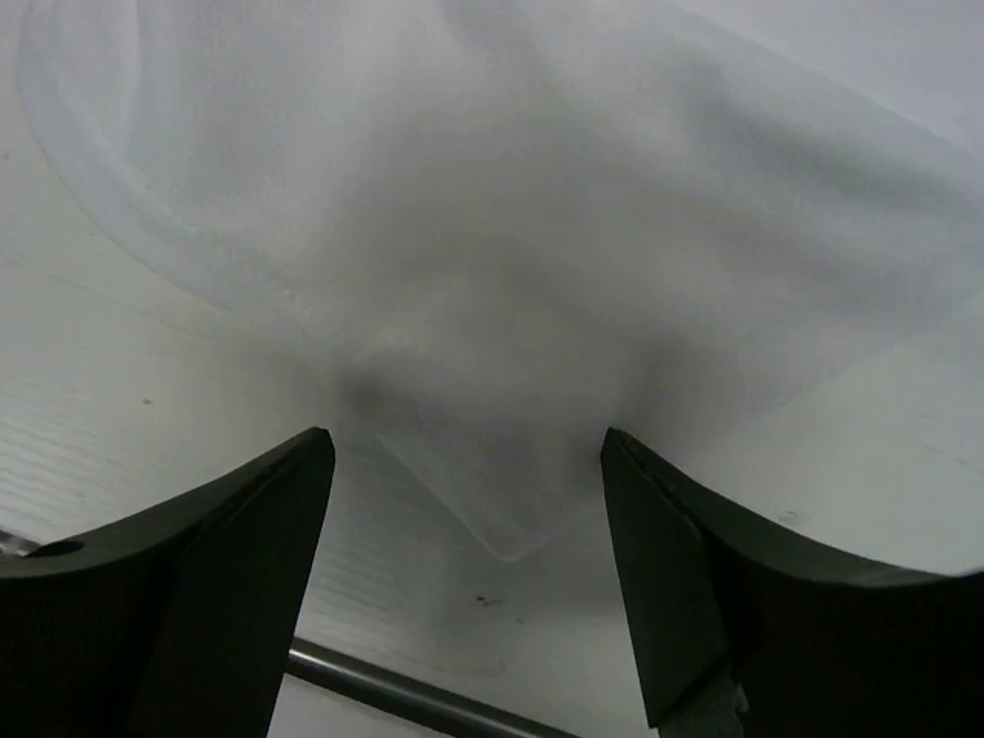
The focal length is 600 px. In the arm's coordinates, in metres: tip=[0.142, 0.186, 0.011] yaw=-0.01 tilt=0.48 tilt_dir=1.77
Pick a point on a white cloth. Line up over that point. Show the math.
White cloth: pixel (534, 226)
Spot straight below the gripper: (469, 437)
Gap right in the image ≈ 0.015 m
Gap up in the image ≈ 0.053 m
Image right, in the arm's axes = (cos(yaw), sin(yaw)) = (cos(-0.01), sin(-0.01)) = (1.000, -0.010)
Image up, in the arm's axes = (-sin(yaw), cos(yaw)) = (0.010, 1.000)
Move = gap right × image right + gap up × image up = 0.015 × (1.000, -0.010) + 0.053 × (0.010, 1.000) = (0.016, 0.053) m
Goal = tip + move = (0.142, 0.186) + (0.016, 0.053) = (0.158, 0.239) m
Distance to move = √(0.016² + 0.053²) = 0.055 m
Already lined up (within 0.02 m)? 0.055 ≥ 0.02, so no
